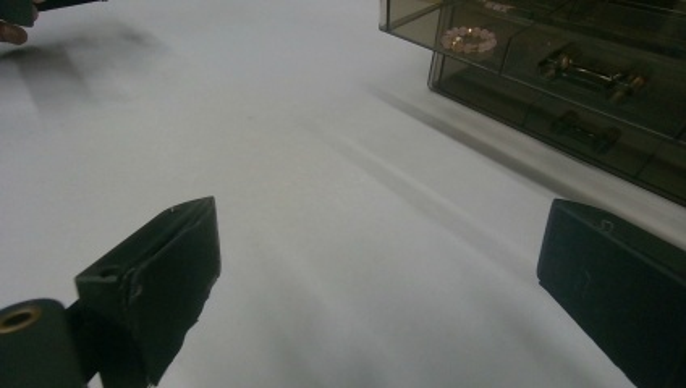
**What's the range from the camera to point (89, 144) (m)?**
0.245

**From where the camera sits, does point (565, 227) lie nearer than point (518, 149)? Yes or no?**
yes

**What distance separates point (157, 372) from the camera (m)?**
0.063

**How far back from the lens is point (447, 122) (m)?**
0.256

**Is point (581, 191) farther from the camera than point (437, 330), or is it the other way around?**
point (581, 191)

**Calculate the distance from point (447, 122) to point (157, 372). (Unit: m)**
0.238

